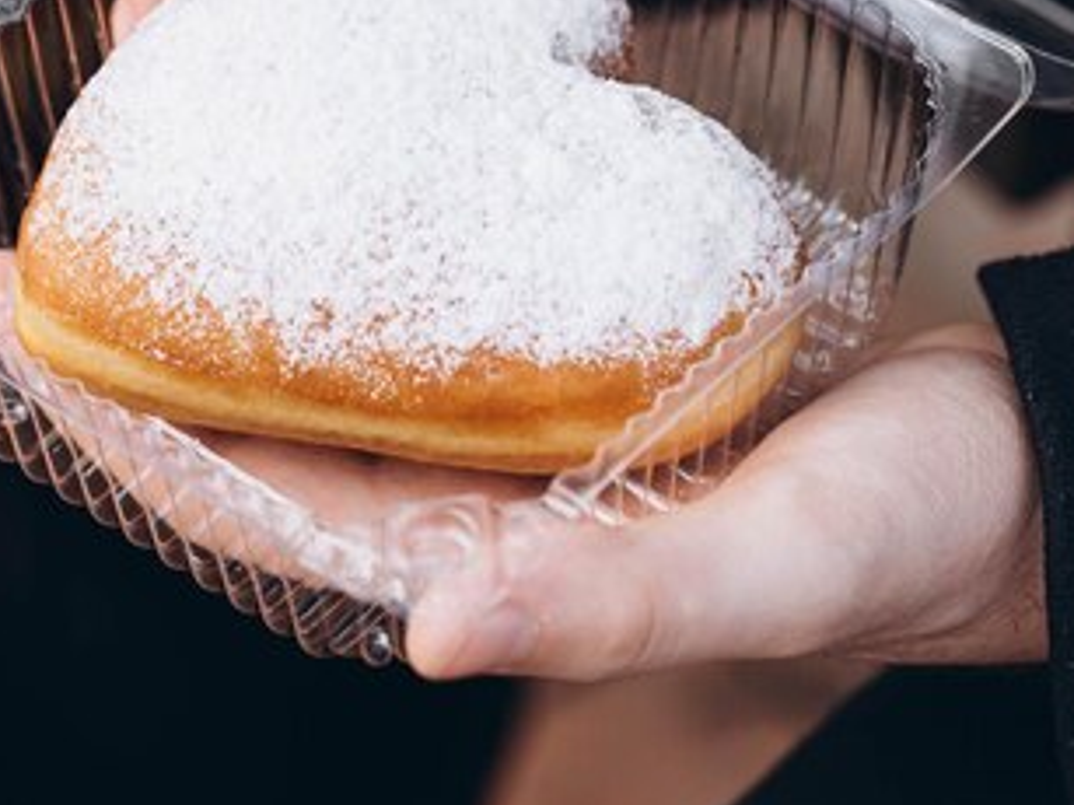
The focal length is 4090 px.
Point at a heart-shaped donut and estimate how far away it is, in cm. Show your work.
Pixel: (397, 190)
Edges: (40, 183), (781, 204)
Apparent size = sqrt((781 - 40)^2 + (204 - 183)^2) = 741 px
True size: about 10.2 cm
Distance = focal length * true size / apparent size = 4090 * 10.2 / 741 = 56.3 cm
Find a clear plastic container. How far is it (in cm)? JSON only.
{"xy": [694, 19], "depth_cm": 61.8}
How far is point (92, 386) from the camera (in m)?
0.57
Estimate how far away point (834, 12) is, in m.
0.60
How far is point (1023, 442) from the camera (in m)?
0.58
